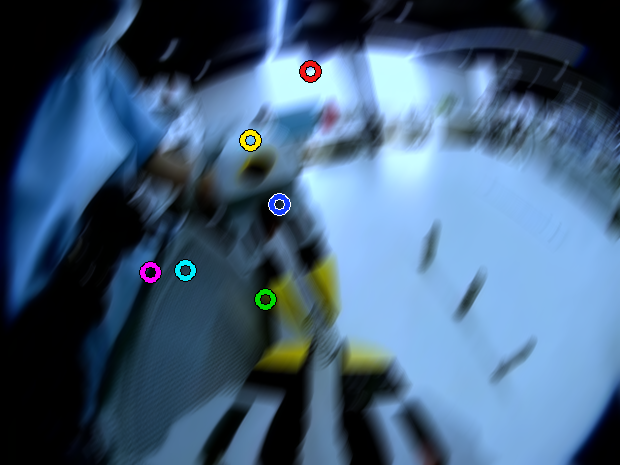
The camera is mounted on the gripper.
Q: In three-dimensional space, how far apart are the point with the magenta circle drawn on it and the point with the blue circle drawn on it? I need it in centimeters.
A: 16.2 cm.
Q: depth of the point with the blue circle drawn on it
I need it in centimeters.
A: 19.0 cm.
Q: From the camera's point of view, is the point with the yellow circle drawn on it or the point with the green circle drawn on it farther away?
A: The point with the green circle drawn on it.
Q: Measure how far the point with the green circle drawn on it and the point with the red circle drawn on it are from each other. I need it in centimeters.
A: 450.3 cm.
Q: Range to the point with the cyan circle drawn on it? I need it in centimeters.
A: 21.1 cm.
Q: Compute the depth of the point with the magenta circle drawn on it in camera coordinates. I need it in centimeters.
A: 16.7 cm.
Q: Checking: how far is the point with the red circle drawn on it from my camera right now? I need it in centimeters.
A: 301.0 cm.
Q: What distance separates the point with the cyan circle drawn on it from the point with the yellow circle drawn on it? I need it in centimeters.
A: 17.1 cm.
